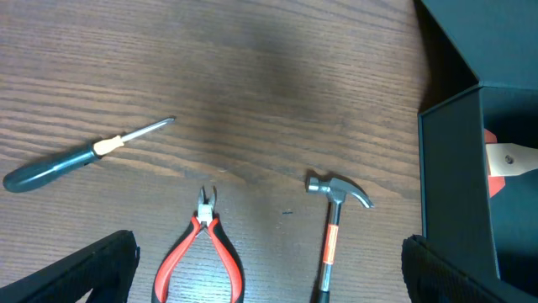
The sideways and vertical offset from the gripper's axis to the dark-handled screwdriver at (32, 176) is 204 mm left and 49 mm down.
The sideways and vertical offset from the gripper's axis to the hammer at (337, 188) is 65 mm right and 75 mm down.
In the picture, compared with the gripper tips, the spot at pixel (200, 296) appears lower.
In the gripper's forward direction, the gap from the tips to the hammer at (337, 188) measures 151 mm.
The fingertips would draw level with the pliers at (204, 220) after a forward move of 125 mm.
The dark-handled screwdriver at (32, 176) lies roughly 245 mm from the fingertips.
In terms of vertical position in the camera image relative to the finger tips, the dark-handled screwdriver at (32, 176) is further up.
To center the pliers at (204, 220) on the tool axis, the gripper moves 60 mm left and 93 mm down.
